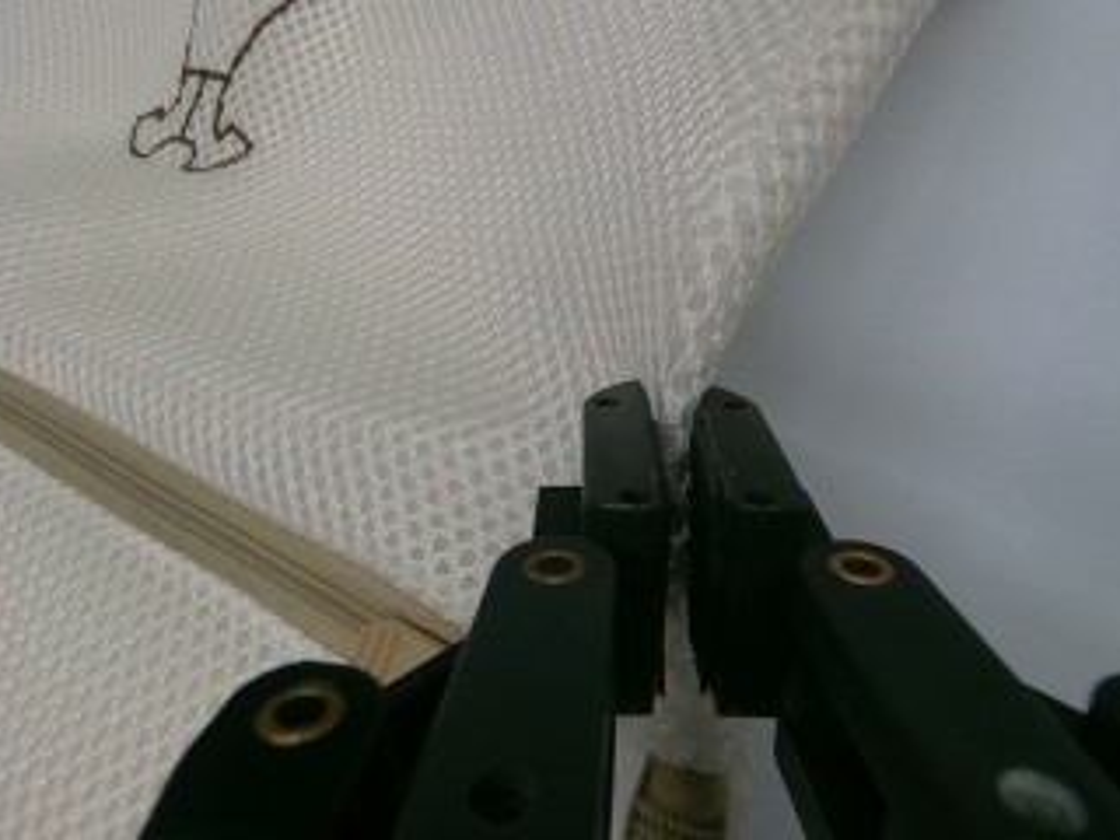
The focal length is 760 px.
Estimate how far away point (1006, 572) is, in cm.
12.4
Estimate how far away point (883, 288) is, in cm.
15.3
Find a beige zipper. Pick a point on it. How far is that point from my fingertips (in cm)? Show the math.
Where the fingertips would meet: at (657, 463), depth ≈ 11.2 cm
Beige zipper: at (313, 586), depth ≈ 12.7 cm
Ahead = object depth - fingertip depth = 12.7 - 11.2 = 1.5 cm
Right of the fingertips ≈ -5.6 cm
Down from the fingertips ≈ 2.1 cm
Total distance = √(ahead² + right² + down²) = √(1.5² + (-5.6)² + 2.1²) = 6.2 cm
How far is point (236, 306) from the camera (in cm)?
17.9
